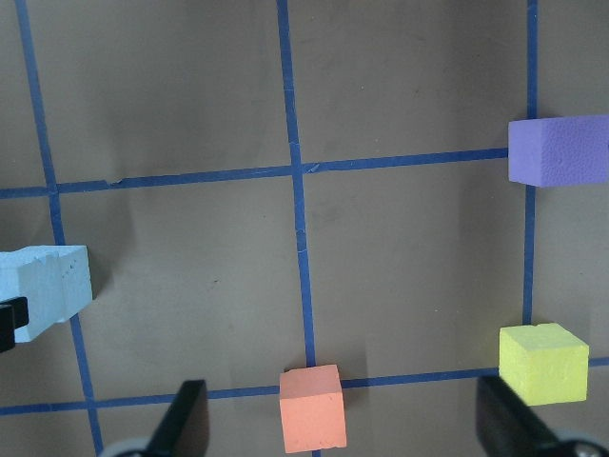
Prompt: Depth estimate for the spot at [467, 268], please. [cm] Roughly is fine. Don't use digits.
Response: Forty-seven centimetres.

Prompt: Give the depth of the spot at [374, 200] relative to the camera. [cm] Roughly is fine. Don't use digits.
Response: Forty-five centimetres.

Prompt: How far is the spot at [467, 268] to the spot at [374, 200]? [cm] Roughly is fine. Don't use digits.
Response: Twelve centimetres.

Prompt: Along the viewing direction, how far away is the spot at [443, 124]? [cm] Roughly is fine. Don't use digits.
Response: Forty-four centimetres.

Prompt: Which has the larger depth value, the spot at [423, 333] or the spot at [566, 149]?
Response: The spot at [423, 333].

